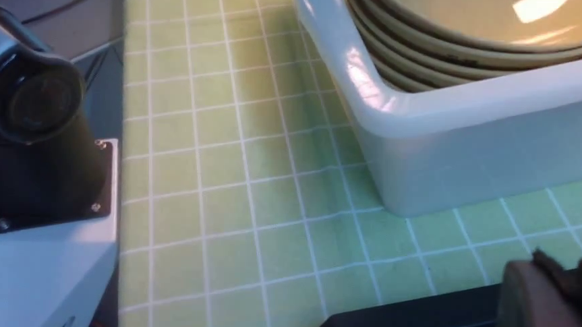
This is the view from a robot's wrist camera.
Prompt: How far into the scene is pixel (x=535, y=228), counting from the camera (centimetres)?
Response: 45.7

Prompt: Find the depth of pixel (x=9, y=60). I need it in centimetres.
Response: 40.0

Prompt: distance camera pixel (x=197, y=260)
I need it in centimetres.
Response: 46.2

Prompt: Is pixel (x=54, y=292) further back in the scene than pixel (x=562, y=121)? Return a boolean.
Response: True

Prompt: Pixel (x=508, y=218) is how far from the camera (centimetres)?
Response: 46.5

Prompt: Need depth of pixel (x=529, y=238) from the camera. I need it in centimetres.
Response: 45.2

